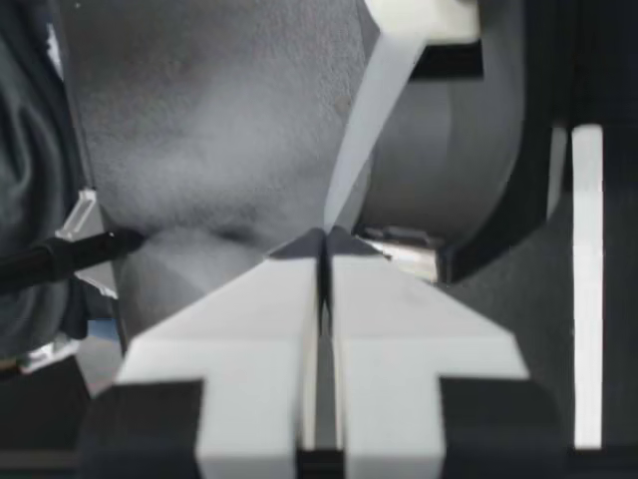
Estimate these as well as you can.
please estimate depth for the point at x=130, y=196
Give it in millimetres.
~384 millimetres
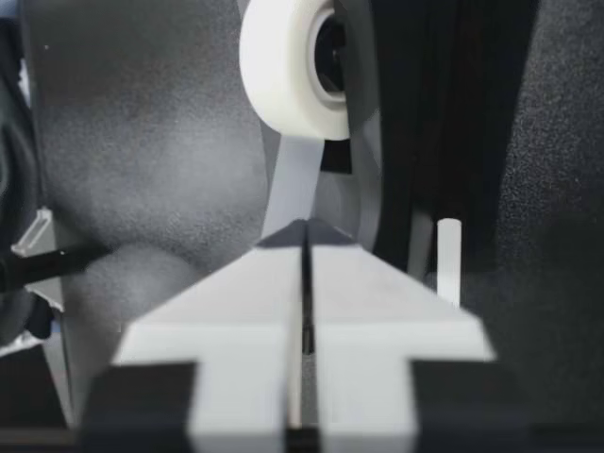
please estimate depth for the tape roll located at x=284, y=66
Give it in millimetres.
~168 millimetres
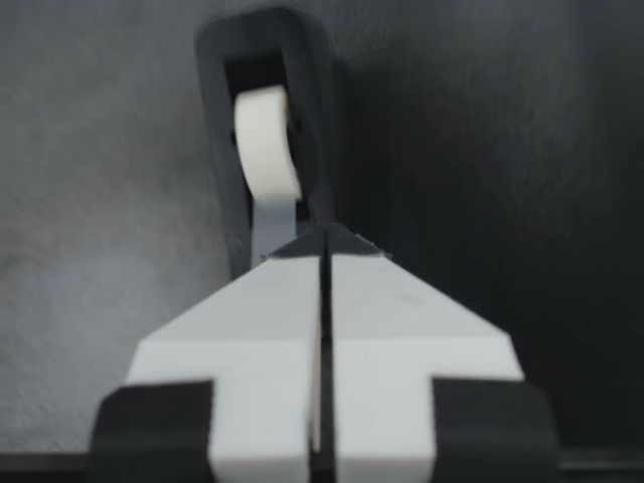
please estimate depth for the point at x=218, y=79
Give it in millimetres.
~289 millimetres
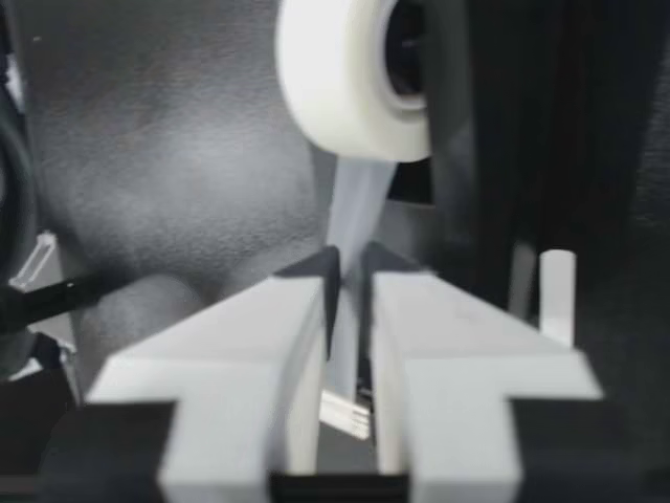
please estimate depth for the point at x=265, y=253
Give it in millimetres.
~271 millimetres
